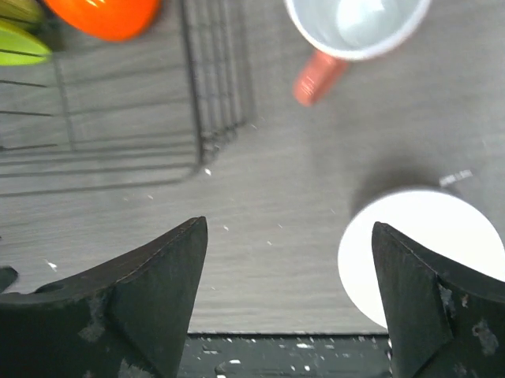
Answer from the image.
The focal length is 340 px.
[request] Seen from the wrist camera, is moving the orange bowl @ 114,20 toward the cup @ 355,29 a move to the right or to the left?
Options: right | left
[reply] right
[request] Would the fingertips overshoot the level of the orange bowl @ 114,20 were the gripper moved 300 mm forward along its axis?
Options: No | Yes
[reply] Yes
